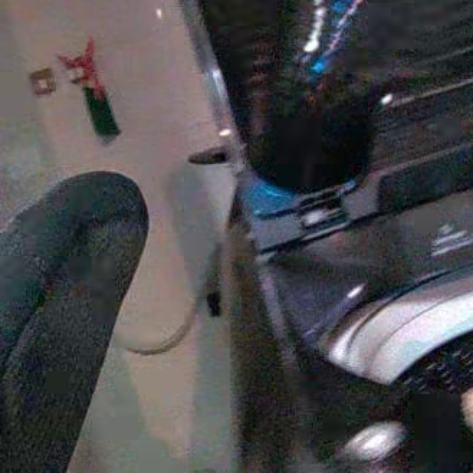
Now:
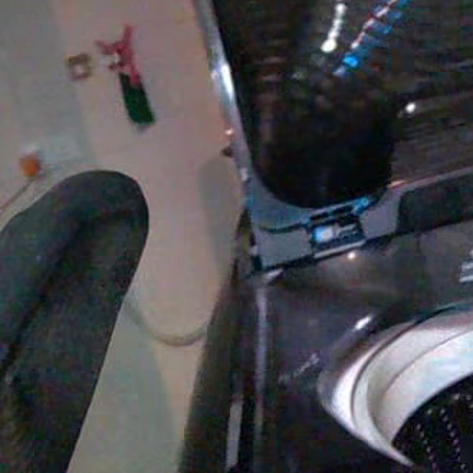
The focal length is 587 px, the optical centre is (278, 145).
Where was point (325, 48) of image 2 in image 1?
[308, 48]
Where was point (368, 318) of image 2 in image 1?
[356, 292]
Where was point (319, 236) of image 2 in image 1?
[309, 219]
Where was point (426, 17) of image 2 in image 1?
[393, 21]
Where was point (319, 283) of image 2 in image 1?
[312, 262]
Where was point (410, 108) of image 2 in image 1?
[384, 101]
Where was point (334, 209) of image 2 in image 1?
[320, 194]
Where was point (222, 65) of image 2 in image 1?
[213, 68]
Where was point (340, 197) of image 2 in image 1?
[325, 183]
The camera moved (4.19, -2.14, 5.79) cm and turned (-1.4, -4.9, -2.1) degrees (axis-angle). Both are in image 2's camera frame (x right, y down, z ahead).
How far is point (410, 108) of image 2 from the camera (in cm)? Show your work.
In image 1: (384, 101)
Lens distortion: small
Corrected for the turn = (384, 101) rotated by (1.4, 4.9, 2.1) degrees = (439, 90)
Parallax in x = 439 - 410 = 29 px
Pixels from centre = 439 - 278 = 161 px
Depth = (focal length × move right - pixels from centre × move ahead) / parallax = (587 × 4.19 - 161 × 5.79) / 29 = (2459.53 - 932.19) / 29 = 1527.34 / 29 = 52.7 cm
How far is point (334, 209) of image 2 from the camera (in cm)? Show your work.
In image 1: (320, 194)
Lens distortion: small
Corrected for the turn = (320, 194) rotated by (1.4, 4.9, 2.1) degrees = (369, 182)
Parallax in x = 369 - 334 = 35 px
Pixels from centre = 369 - 278 = 91 px
Depth = (focal length × move right - pixels from centre × move ahead) / parallax = (587 × 4.19 - 91 × 5.79) / 35 = (2459.53 - 526.89) / 35 = 1932.64 / 35 = 55.2 cm
